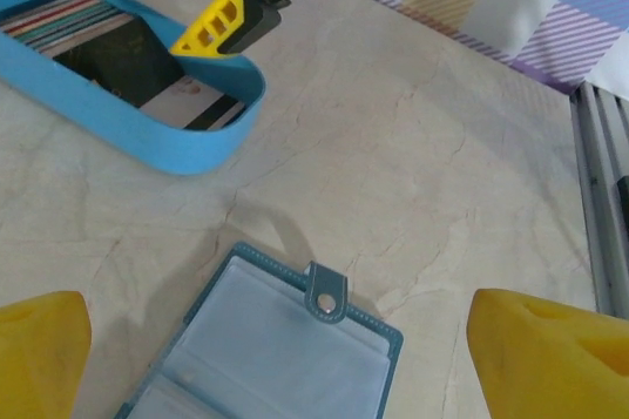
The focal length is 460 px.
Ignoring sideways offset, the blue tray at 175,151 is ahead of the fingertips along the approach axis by 6.6 inches.
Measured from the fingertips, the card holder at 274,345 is 5.5 inches away.
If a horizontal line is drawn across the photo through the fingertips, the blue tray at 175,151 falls above it.
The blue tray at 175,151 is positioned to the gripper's left.
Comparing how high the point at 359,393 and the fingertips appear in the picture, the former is lower.
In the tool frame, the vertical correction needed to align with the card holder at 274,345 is 4.3 inches down.
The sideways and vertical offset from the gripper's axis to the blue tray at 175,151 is 2.2 inches left and 1.9 inches down.
